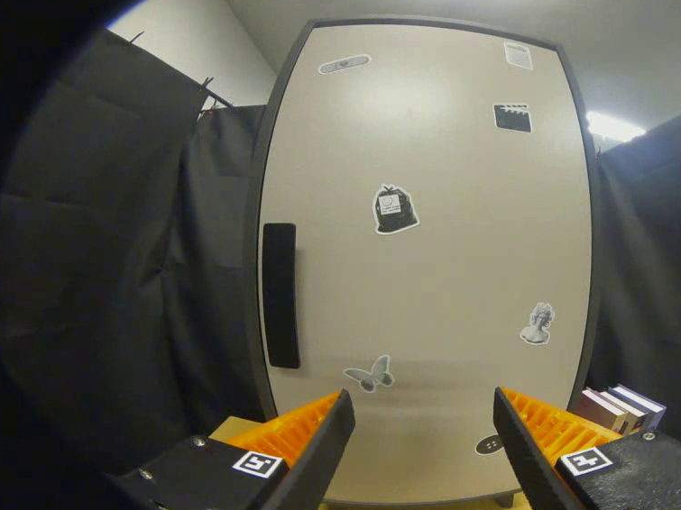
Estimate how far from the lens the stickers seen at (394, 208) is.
I'd say 29.8 centimeters.
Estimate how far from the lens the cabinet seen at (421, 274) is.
I'd say 29.0 centimeters.
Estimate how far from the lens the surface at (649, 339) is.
I'd say 50.8 centimeters.
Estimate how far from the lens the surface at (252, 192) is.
I'd say 34.0 centimeters.
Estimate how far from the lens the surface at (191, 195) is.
I'd say 99.4 centimeters.
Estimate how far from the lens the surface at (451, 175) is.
I'd say 28.4 centimeters.
